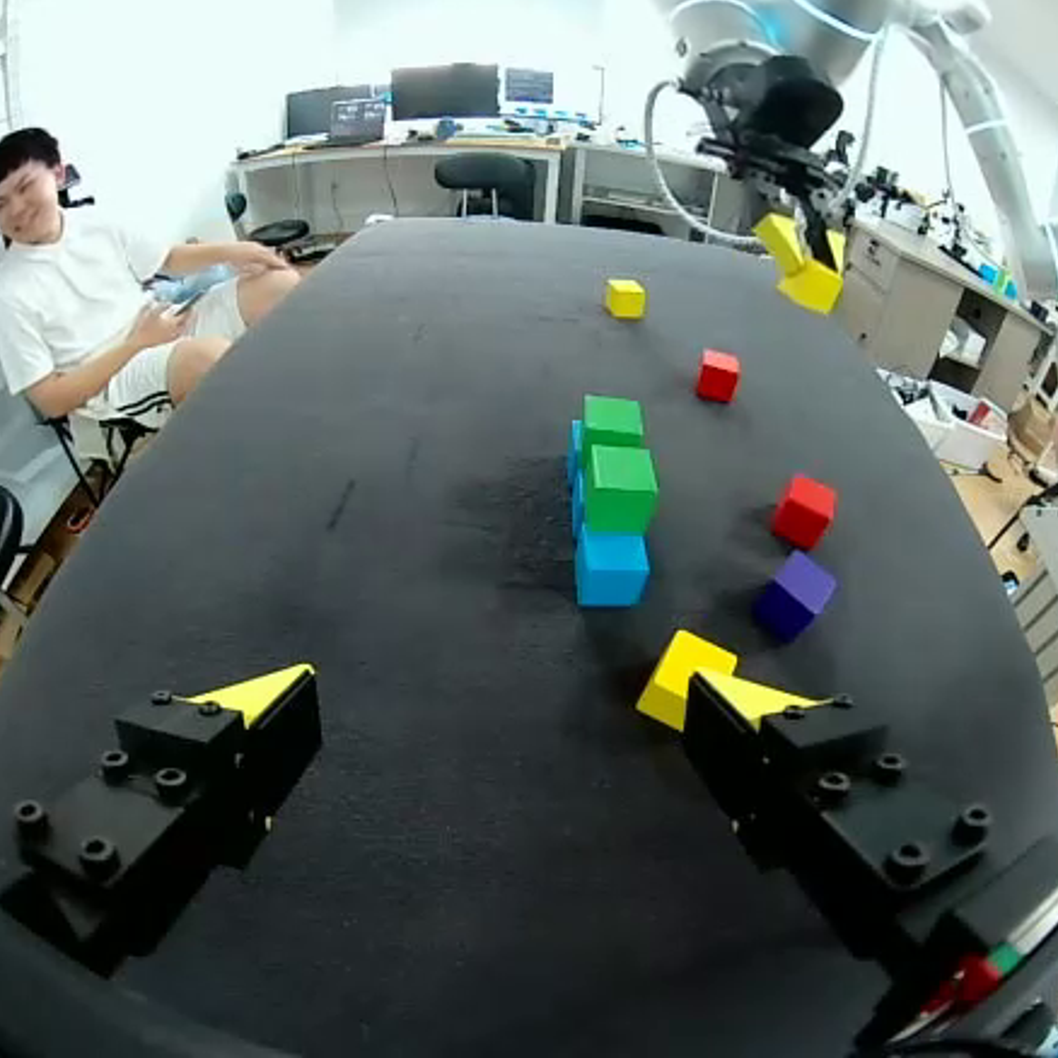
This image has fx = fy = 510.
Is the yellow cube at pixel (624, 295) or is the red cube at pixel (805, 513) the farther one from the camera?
the yellow cube
